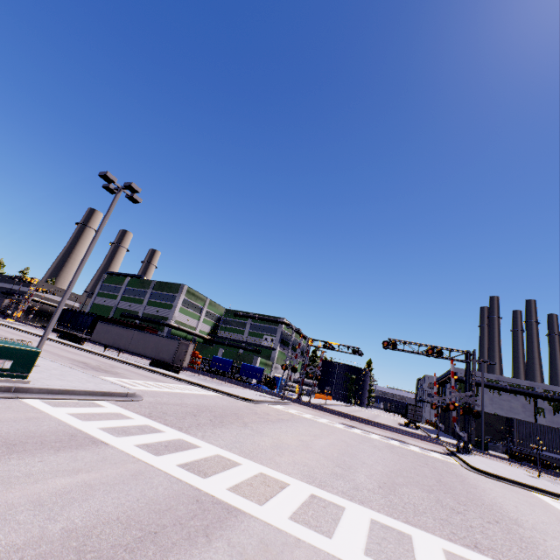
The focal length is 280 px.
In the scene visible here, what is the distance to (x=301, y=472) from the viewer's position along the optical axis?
8328 millimetres

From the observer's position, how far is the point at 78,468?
5.16 meters

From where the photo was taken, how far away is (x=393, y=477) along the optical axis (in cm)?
1055

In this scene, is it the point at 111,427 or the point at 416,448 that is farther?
the point at 416,448

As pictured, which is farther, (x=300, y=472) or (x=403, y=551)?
(x=300, y=472)

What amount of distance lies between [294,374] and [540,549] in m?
68.9

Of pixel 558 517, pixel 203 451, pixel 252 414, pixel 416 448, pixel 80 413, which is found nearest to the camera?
pixel 203 451

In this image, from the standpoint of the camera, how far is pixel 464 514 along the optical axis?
8.34 metres

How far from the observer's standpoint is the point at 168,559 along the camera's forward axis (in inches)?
138

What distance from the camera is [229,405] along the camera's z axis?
18.3 m

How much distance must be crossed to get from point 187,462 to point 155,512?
8.28 ft

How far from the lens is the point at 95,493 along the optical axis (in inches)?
177

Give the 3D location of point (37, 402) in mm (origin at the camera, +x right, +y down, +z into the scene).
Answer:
(-7371, 3705, 8500)

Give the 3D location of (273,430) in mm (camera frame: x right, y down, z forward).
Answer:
(-318, 7307, 13555)

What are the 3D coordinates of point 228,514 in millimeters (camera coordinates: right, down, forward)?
(-901, 4121, 4930)

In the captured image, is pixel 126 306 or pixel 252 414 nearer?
pixel 252 414

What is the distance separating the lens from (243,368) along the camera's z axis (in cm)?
4456

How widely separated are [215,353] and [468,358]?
144 feet

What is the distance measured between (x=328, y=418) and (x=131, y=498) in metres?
24.9

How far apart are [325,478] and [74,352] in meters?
28.8

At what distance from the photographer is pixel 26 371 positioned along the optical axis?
30.3ft

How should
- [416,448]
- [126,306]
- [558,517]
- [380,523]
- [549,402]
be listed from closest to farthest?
[380,523]
[558,517]
[416,448]
[549,402]
[126,306]

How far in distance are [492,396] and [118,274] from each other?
76894 mm
